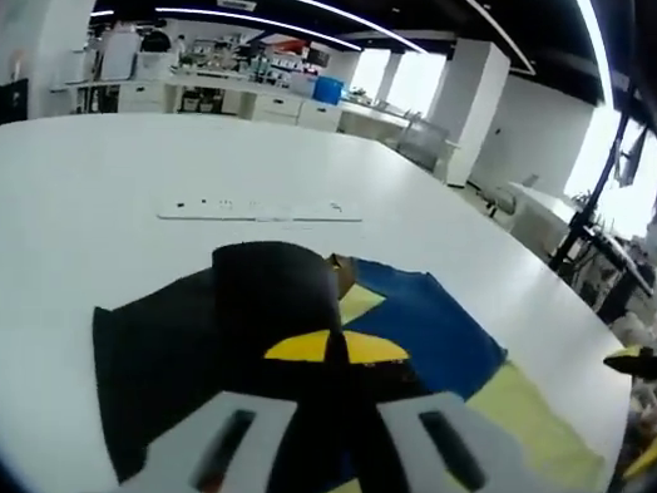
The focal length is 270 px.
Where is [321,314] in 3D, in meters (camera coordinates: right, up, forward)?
(-0.004, -0.037, 0.140)

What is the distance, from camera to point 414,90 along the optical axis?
16.239 feet

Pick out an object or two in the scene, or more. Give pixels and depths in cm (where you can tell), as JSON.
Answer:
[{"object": "blue band", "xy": [423, 328]}, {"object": "sleeve", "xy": [223, 328]}, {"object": "strip", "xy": [260, 212], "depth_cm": 34.2}]

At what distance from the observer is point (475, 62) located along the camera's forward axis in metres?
2.94

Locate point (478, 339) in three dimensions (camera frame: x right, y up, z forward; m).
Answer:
(0.154, -0.100, 0.232)

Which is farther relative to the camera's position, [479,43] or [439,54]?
[439,54]

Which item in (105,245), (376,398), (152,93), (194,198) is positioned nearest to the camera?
(376,398)

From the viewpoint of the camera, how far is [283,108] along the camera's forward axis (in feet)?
6.57

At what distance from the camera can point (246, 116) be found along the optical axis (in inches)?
85.13

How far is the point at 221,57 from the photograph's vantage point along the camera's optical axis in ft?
13.78

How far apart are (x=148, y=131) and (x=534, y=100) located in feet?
17.98

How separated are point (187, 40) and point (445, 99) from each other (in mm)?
5856

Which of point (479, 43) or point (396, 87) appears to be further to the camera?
point (396, 87)

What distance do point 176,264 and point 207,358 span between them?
0.11 metres

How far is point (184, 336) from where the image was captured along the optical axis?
0.546 ft

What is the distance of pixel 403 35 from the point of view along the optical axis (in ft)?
14.24

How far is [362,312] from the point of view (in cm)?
24.2

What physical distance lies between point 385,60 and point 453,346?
716.4cm
